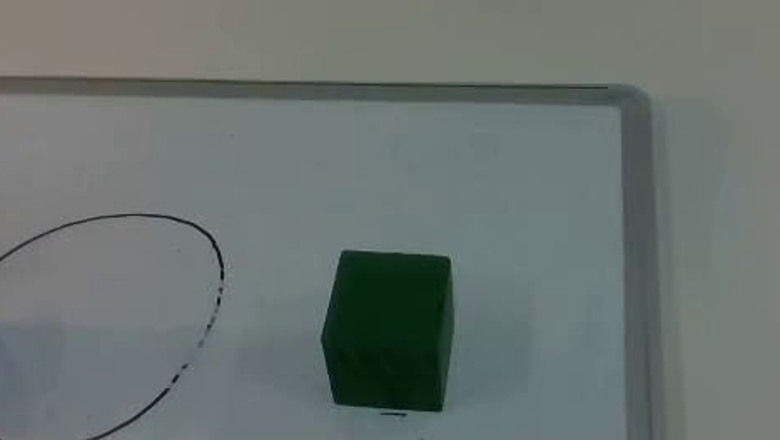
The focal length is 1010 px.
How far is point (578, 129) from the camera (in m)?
0.561
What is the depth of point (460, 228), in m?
0.518
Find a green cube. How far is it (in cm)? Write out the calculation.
Location: (388, 327)
Edge pixels: (381, 406), (393, 253)
Size in the image = √((393 − 381)² + (406 − 253)²) = 153 px
Real size ≈ 6.7 cm
Distance from the camera = focal length × real size / size in the image = 1010 × 6.7 / 153 = 44.2 cm
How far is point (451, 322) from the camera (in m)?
0.452
